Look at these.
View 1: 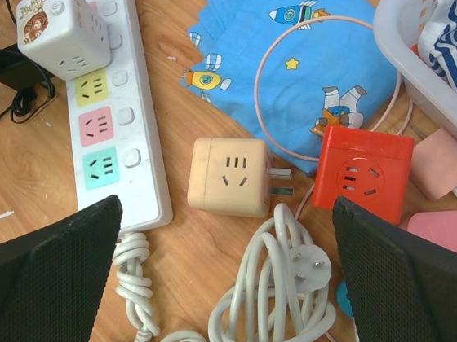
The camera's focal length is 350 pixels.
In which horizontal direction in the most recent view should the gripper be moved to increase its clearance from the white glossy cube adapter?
Right

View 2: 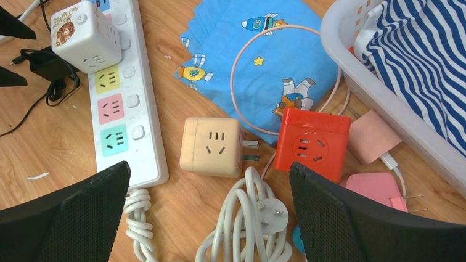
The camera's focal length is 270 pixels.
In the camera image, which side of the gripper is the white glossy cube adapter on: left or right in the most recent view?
Left

